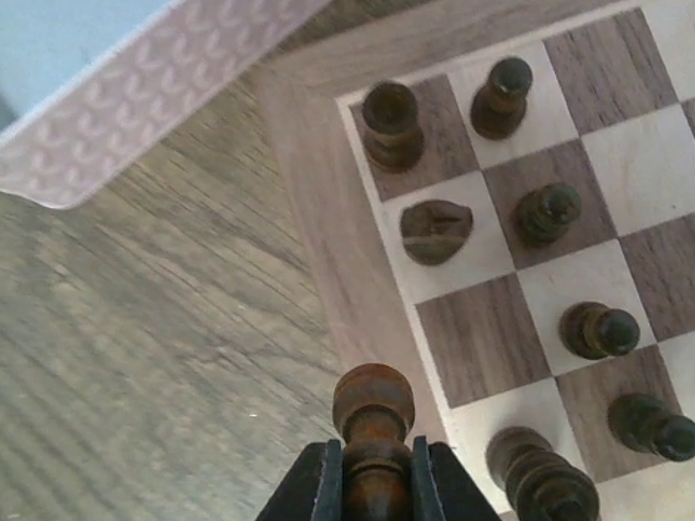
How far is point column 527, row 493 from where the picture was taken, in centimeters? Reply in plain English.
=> From the lens, point column 527, row 493 is about 11.4 cm away.
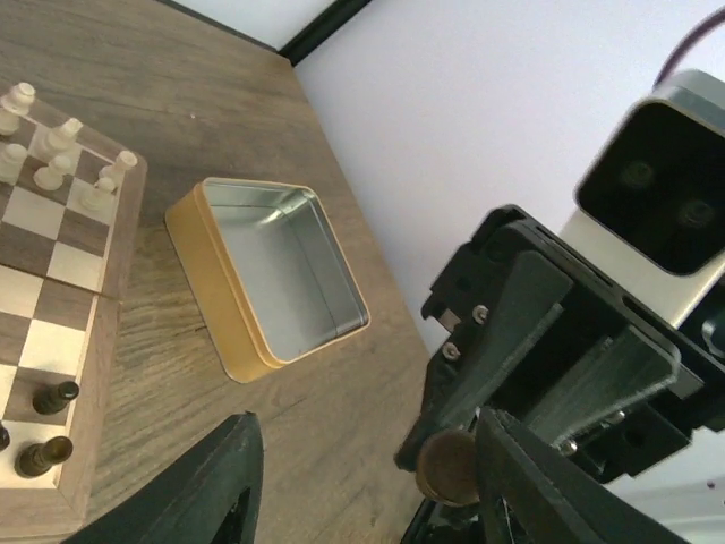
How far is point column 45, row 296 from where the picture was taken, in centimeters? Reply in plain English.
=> From the lens, point column 45, row 296 is about 27.4 cm away.
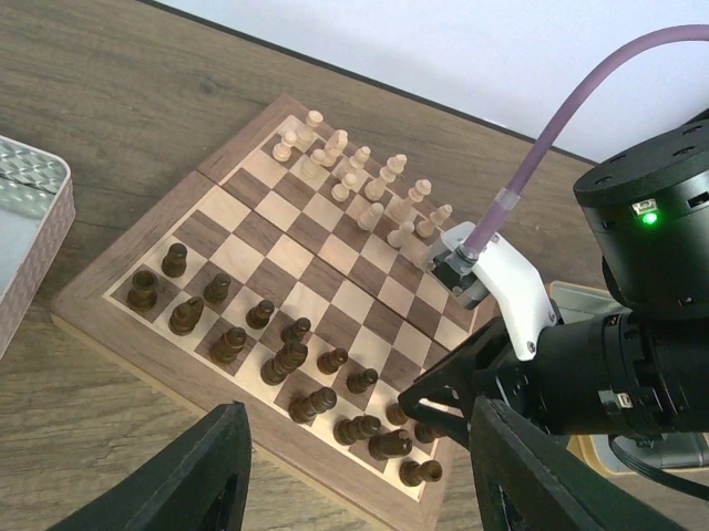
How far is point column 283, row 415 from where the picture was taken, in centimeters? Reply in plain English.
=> From the lens, point column 283, row 415 is about 28.5 cm away.
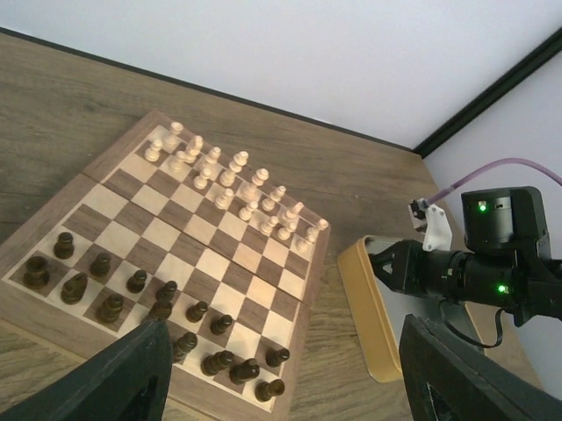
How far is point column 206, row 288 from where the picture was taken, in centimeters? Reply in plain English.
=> From the lens, point column 206, row 288 is about 34.7 cm away.
